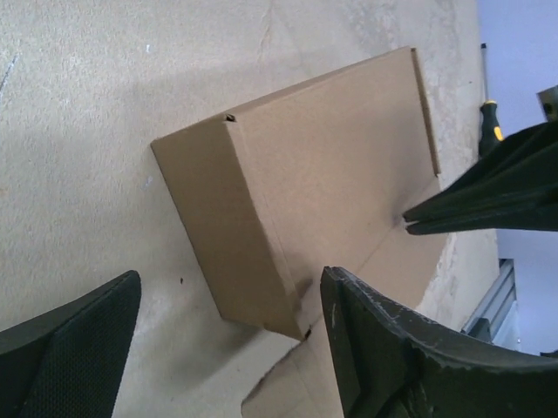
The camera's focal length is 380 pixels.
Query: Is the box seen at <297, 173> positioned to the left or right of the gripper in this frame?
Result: Going by the photo, right.
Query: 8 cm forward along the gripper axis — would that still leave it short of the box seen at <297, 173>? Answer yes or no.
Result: No.
